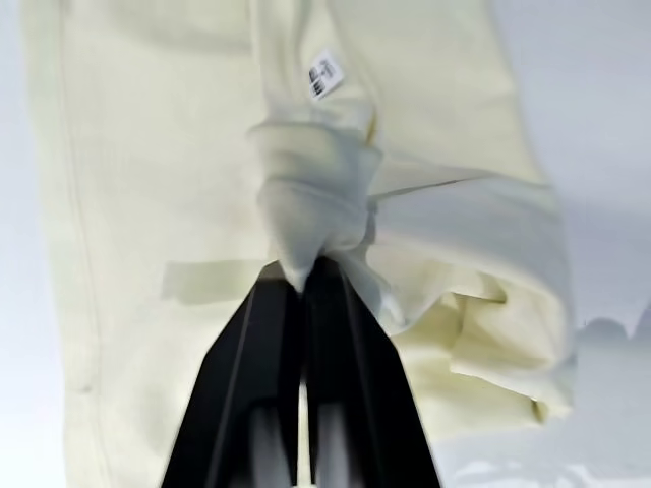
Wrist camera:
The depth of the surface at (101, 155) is 5.8 inches.
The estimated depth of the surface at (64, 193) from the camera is 5.7 inches.
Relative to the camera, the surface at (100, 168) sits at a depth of 5.7 inches.
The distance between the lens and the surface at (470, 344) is 5.1 inches.
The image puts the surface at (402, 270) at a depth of 4.7 inches.
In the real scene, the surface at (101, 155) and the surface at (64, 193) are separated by 1.0 inches, point to point.
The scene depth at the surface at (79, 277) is 5.5 inches.
